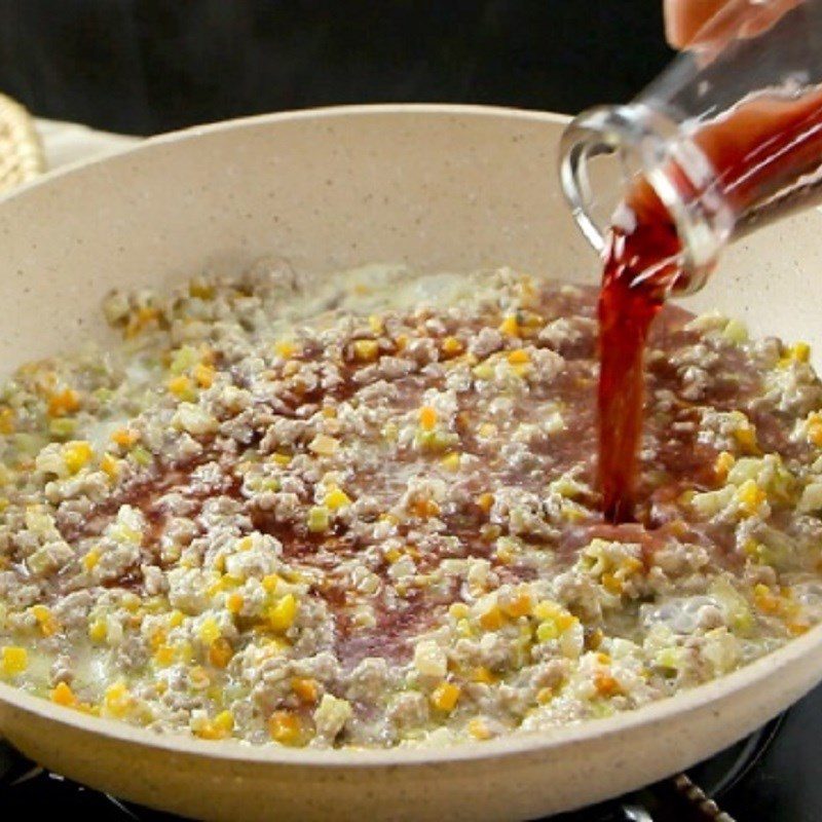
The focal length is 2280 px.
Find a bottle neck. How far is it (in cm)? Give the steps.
Pixel: (638, 165)
Endpoints: (570, 124), (724, 246)
Apparent size = √((724 − 570)² + (246 − 124)²) = 196 px
Actual size ≈ 5.0 cm
Distance = focal length × actual size / apparent size = 2280 × 5.0 / 196 = 58.2 cm
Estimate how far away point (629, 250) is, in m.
0.61
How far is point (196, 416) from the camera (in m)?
0.69
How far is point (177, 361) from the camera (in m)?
0.72
